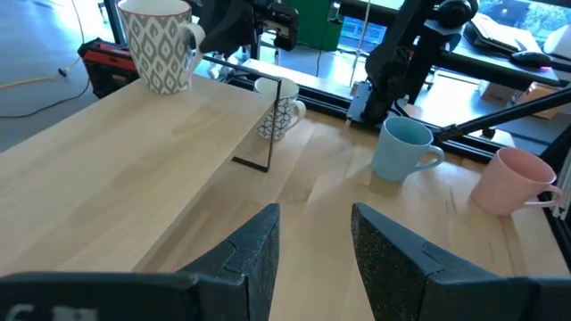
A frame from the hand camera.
> If this photo were mirrored by mistake, on which side of the white mug seen at (157, 25) would the patterned mug seen at (290, 102) appear, left or right?
Options: left | right
left
> If a robot cleared objects in order of distance from the camera, farthest first, would the white mug seen at (157, 25) be cleared before the patterned mug seen at (290, 102)?
Options: yes | no
no
> Seen from the camera, which direction should I sweep my arm to get from the patterned mug seen at (290, 102) over to the white mug seen at (157, 25): right or left?
Options: left | right
left
